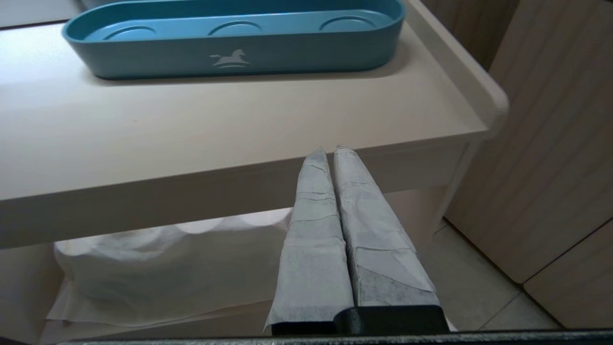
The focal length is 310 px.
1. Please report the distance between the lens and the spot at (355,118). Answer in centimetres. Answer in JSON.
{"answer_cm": 31.4}
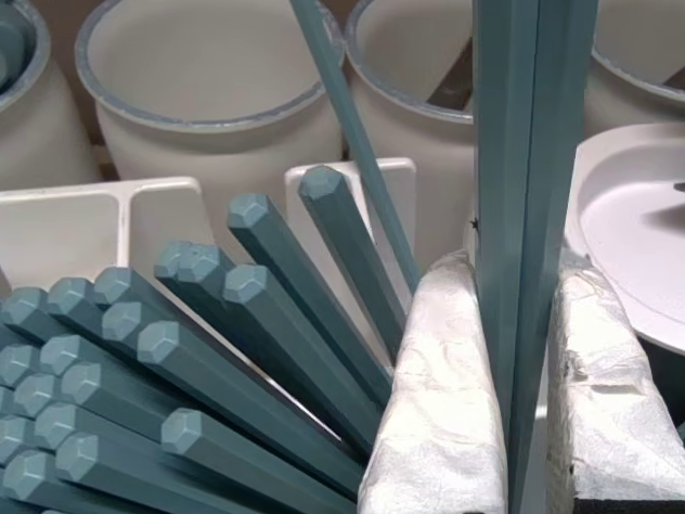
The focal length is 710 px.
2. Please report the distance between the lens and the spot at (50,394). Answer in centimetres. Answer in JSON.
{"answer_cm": 11.2}
